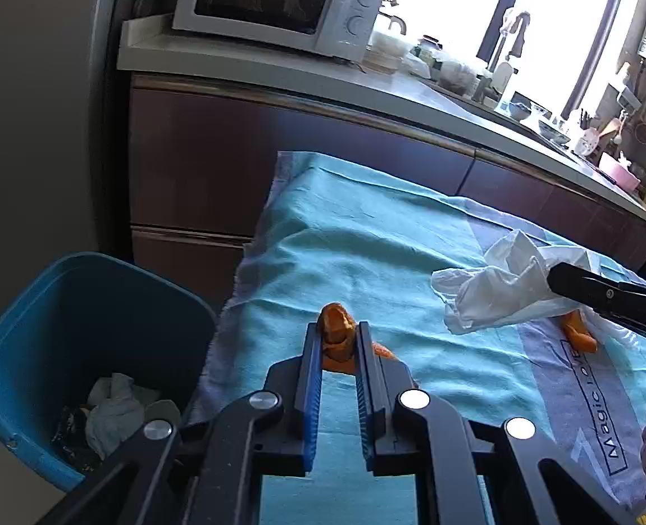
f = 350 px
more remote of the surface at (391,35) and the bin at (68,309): The surface at (391,35)
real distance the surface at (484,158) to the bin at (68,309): 80.9cm
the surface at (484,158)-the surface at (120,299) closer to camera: The surface at (120,299)
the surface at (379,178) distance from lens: 44.2cm
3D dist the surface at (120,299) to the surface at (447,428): 31.4cm
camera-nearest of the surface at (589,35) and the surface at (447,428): The surface at (447,428)
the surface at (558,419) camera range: 21.8cm
